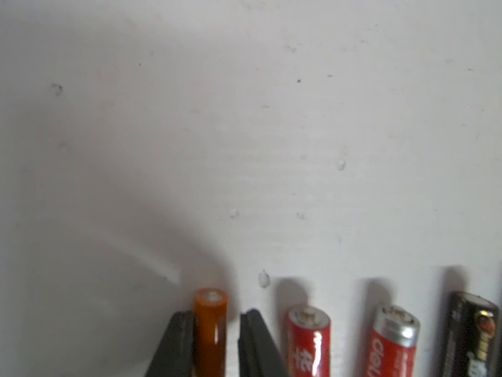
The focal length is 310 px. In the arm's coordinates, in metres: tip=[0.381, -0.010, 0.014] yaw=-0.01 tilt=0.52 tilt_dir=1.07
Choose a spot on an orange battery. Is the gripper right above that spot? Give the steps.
Orange battery: at (209, 355)
Going straight down, the gripper lands at: (218, 323)
Offset right in the image ≈ -0.004 m
Offset up in the image ≈ -0.004 m
Image right, in the arm's axes = (cos(yaw), sin(yaw)) = (cos(-0.01), sin(-0.01)) = (1.000, -0.010)
Image up, in the arm's axes = (-sin(yaw), cos(yaw)) = (0.010, 1.000)
Move = offset right × image right + offset up × image up = -0.004 × (1.000, -0.010) + (-0.004) × (0.010, 1.000) = (-0.004, -0.004) m
Target = tip + move = (0.381, -0.010) + (-0.004, -0.004) = (0.377, -0.014) m
Length of the move = √((-0.004)² + (-0.004)²) = 0.006 m
Lined up (within 0.02 m)? 0.006 < 0.02, so yes
